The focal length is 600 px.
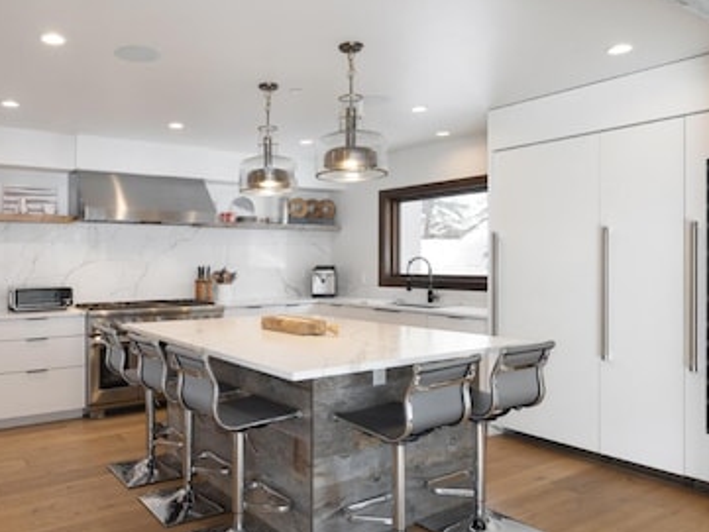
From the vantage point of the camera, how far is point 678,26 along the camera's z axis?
308 centimetres

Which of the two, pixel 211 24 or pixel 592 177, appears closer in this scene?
pixel 211 24

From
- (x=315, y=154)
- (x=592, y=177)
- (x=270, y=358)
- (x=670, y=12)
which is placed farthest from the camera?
(x=315, y=154)

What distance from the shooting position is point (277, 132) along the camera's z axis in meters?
5.02

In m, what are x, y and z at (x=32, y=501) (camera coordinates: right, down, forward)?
(-1.72, 1.26, 2.97)

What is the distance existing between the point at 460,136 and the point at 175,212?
260 centimetres

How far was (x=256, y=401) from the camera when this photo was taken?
2783 millimetres

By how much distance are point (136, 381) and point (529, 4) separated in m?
2.64

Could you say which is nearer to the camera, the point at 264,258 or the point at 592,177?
the point at 592,177

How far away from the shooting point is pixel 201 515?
9.53 ft

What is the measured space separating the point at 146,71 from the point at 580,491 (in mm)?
3426

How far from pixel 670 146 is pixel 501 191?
110 cm

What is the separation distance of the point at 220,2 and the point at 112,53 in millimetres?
889

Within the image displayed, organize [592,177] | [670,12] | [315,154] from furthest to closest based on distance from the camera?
[315,154] → [592,177] → [670,12]

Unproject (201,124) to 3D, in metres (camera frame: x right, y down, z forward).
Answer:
(-1.24, -1.13, 4.68)

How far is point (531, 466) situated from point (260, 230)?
11.7 feet

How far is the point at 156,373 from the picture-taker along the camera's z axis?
113 inches

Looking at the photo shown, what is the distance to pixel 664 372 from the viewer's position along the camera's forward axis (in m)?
3.68

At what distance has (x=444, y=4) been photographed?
2.69 meters

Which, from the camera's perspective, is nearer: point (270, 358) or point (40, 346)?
point (270, 358)

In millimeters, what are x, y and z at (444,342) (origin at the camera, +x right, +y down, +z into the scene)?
(417, 370, 2973)

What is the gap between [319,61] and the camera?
3.33m

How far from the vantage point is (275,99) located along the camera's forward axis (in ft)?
13.2
